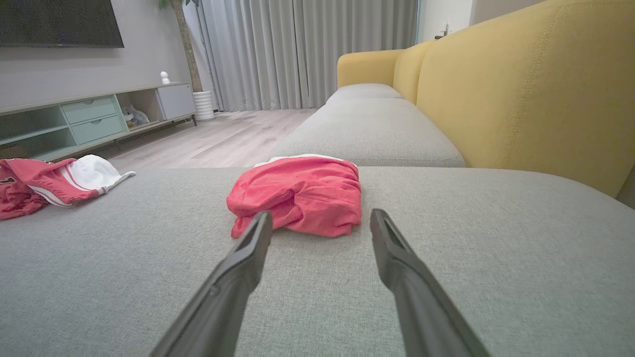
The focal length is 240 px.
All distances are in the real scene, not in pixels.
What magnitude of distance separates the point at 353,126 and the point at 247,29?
344.1cm

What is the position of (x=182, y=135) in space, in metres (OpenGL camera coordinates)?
(-1.413, 0.654, -2.536)

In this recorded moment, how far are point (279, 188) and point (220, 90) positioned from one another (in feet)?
13.470

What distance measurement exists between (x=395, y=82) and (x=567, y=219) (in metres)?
2.313

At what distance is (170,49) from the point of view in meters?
2.897

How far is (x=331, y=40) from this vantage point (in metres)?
3.217

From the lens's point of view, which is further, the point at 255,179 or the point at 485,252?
the point at 255,179

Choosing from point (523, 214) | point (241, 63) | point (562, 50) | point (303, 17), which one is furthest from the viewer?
point (241, 63)

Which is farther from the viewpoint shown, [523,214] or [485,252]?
[523,214]

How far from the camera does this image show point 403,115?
98.0cm

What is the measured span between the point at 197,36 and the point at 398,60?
9.490ft

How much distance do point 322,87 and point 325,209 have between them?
11.896 ft

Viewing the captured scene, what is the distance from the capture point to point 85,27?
1.896m

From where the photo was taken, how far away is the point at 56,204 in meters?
0.377

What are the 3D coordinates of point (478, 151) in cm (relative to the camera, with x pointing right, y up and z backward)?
(43.1, 12.5, -65.0)

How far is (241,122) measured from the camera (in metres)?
2.988

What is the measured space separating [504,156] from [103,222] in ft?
2.582

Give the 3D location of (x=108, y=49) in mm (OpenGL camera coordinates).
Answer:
(-1954, 1392, -2186)

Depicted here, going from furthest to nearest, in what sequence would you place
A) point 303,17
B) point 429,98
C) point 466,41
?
point 303,17
point 429,98
point 466,41

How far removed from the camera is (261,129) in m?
2.568

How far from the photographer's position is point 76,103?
1.682m

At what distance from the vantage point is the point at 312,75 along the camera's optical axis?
3451 mm
